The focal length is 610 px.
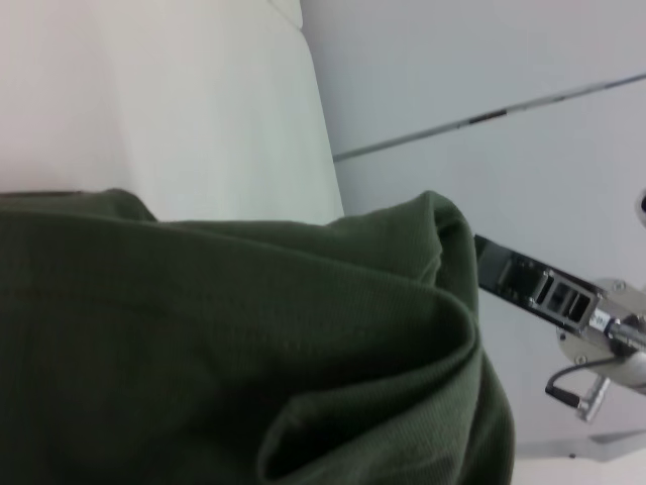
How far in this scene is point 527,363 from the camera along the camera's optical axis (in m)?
0.66

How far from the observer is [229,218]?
41.0 centimetres

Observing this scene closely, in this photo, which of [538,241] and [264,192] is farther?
[538,241]

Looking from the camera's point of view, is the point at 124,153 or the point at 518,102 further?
the point at 518,102

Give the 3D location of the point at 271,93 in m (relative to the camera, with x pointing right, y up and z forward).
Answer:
(-0.040, 0.134, 0.542)

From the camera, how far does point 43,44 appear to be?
273mm

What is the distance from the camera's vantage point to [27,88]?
0.845ft

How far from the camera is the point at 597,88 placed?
61.3 centimetres

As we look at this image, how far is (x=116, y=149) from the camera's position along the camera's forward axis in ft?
1.01

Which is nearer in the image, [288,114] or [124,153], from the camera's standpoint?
[124,153]

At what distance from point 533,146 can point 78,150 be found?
49.0cm

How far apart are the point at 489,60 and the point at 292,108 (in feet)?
0.72

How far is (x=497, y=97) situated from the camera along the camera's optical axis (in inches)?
25.40

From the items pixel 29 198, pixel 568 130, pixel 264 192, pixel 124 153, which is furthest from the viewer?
pixel 568 130

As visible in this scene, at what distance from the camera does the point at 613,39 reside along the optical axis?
0.60 metres

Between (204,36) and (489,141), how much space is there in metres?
0.34

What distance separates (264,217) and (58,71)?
21.2 centimetres

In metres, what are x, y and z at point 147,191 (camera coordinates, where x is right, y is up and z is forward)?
(-0.088, 0.029, 0.324)

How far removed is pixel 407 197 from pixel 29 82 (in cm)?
47.7

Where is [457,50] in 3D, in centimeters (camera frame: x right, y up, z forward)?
(15.0, 20.7, 65.5)

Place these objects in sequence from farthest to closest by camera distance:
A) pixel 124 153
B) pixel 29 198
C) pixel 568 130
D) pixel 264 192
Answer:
pixel 568 130
pixel 264 192
pixel 124 153
pixel 29 198

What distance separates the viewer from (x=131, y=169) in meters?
0.32

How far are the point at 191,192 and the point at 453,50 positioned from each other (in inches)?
15.88
